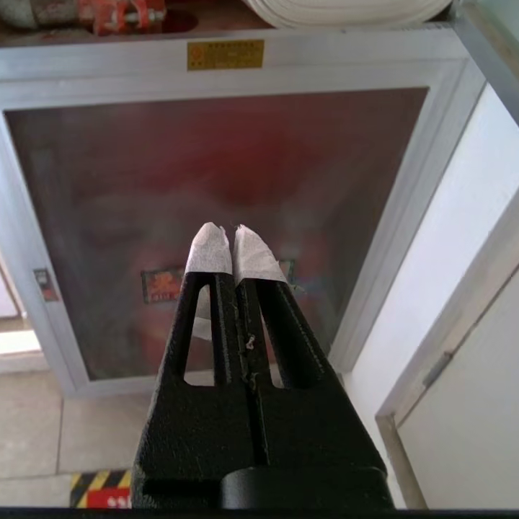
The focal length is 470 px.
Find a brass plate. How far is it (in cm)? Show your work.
Position in the image: (225, 53)
Opposite edges: (187, 56), (263, 53)
Apparent span = sqrt((263 - 187)^2 + (56 - 53)^2) = 76 px
Real span ≈ 9.1 cm
Distance from the camera = focal length * real span / apparent span = 470 * 9.1 / 76 = 56.3 cm
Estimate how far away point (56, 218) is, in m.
0.715
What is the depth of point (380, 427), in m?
1.025
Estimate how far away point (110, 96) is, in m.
0.577
